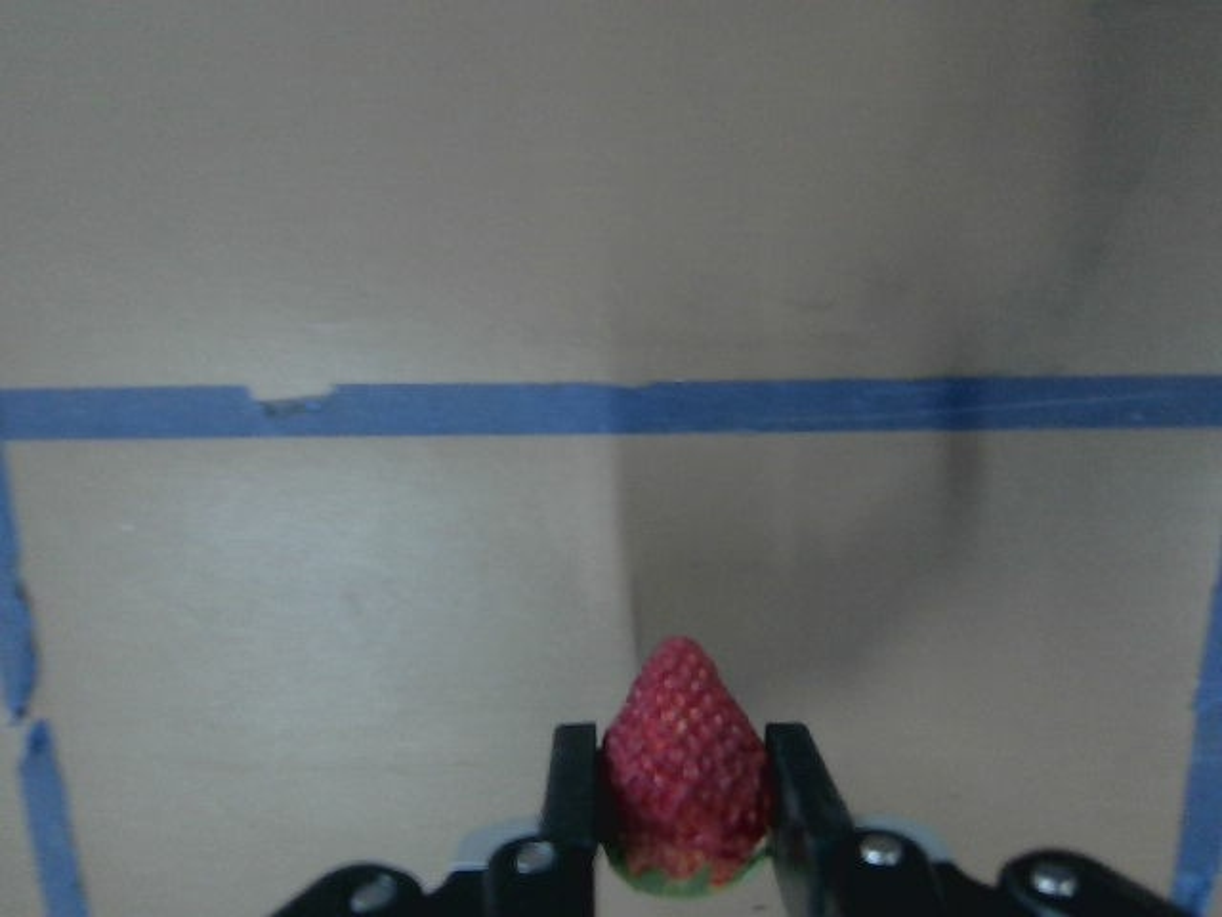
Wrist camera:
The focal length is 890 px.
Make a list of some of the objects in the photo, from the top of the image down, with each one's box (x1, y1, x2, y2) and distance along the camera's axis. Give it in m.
1. blue tape: [0, 376, 1222, 439]; 0.166 m
2. blue tape: [0, 443, 36, 722]; 0.179 m
3. blue tape: [19, 720, 88, 917]; 0.185 m

